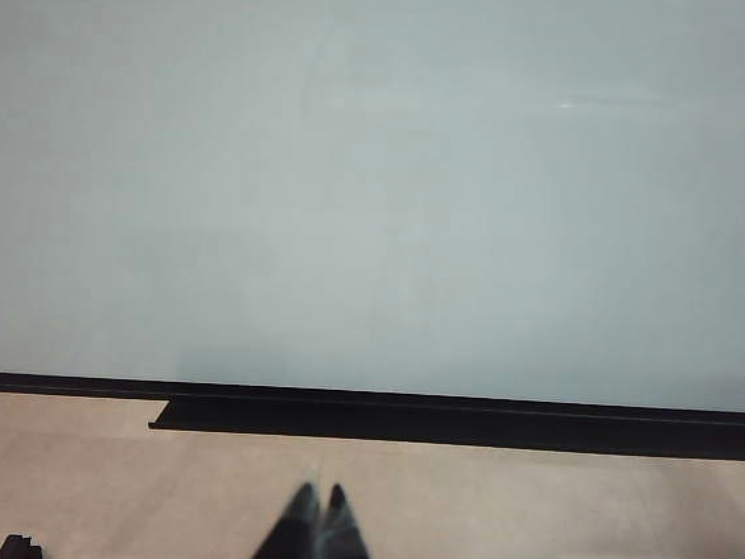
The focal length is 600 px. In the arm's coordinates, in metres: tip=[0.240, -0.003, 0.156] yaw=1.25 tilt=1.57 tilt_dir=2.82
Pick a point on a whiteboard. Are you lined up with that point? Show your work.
Whiteboard: at (366, 148)
Where the gripper would land if it went straight down: below the picture
Gap right in the picture: about -0.004 m
Gap up in the picture: about 0.441 m
Picture right, in the arm's axes = (cos(yaw), sin(yaw)) = (cos(1.25), sin(1.25)) = (0.315, 0.949)
Picture up, in the arm's axes = (-sin(yaw), cos(yaw)) = (-0.949, 0.315)
Move = gap right * picture right + gap up * picture up = -0.004 * (0.315, 0.949) + 0.441 * (-0.949, 0.315) = (-0.420, 0.135) m
Goal = tip + move = (0.240, -0.003) + (-0.420, 0.135) = (-0.180, 0.132) m
Distance to move = sqrt((-0.420)^2 + 0.135^2) = 0.441 m
Lined up (within 0.02 m)? 0.441 >= 0.02, so no
